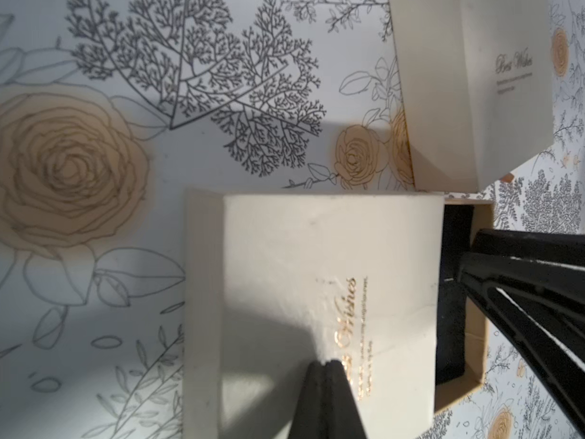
Relative to the camera, the spot at (30, 130) sits at a depth of 8.7 centimetres.
Straight-line distance, the spot at (30, 130) to the spot at (42, 273): 3.5 centimetres.
From where the picture was taken, the spot at (351, 126) is about 14.2 centimetres away.
The distance between the lens and the spot at (42, 273) is 9.3 centimetres.
From where the picture was taken, the spot at (284, 390) is about 9.5 centimetres away.
From the viewpoint of this photo, the spot at (32, 98) is 8.7 centimetres away.
